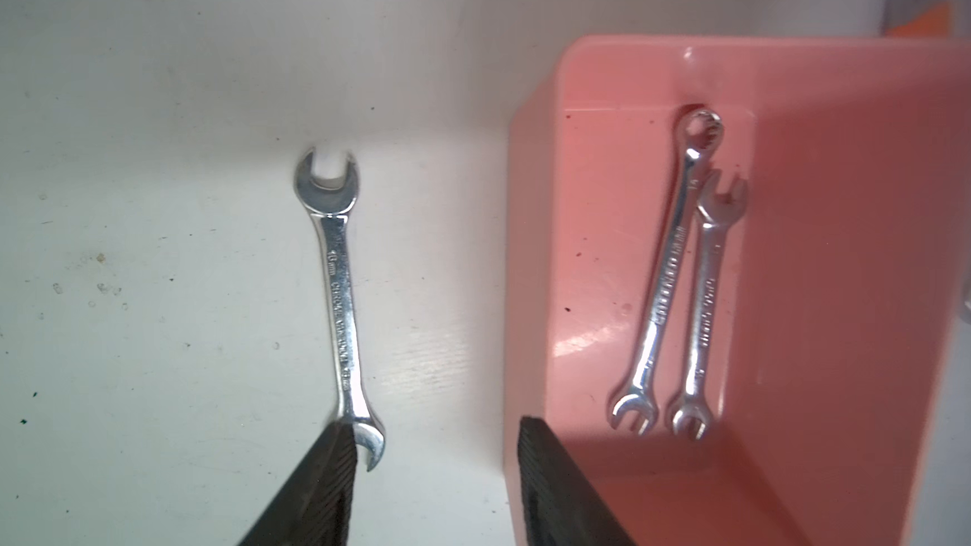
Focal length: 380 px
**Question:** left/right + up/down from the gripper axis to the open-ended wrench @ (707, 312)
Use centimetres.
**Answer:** right: 15.5 cm, down: 5.3 cm

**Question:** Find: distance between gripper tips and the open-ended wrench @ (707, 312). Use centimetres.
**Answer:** 19.8 cm

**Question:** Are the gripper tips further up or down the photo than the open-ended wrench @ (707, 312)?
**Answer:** down

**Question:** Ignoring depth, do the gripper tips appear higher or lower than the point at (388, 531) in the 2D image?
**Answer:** higher

